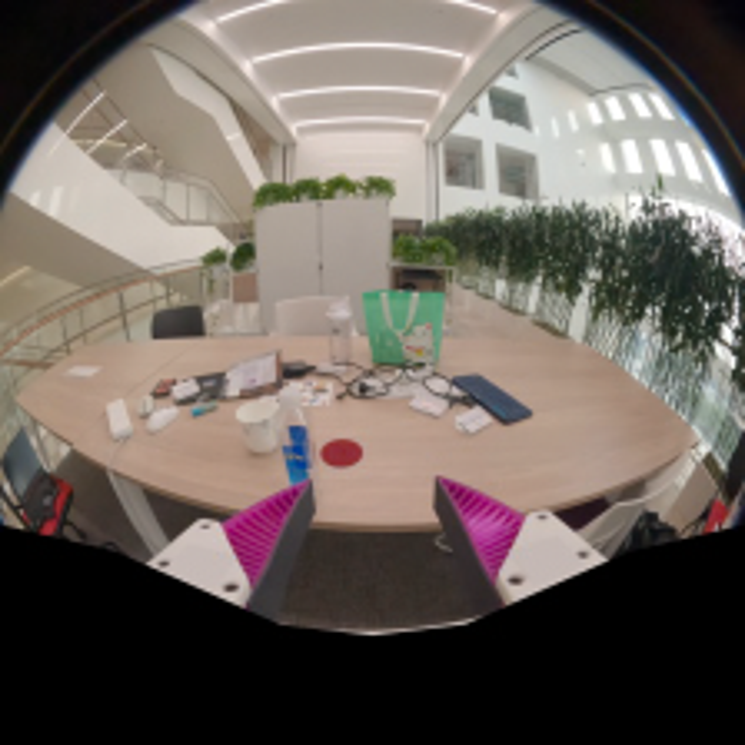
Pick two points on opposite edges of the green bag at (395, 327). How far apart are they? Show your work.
Real span ≈ 25.4 cm
Endpoints: (367, 327), (440, 327)
Apparent span = 440 − 367 = 73 px
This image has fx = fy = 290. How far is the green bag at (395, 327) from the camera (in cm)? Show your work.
Depth = focal length × real span ÷ apparent span = 290 × 25.4 ÷ 73 = 100.9 cm
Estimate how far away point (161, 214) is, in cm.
359.4
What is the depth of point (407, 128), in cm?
568.1
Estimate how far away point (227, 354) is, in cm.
114.6
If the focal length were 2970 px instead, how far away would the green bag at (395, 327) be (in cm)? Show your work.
Depth = focal length × real span ÷ apparent span = 2970 × 25.4 ÷ 73 = 1033.4 cm
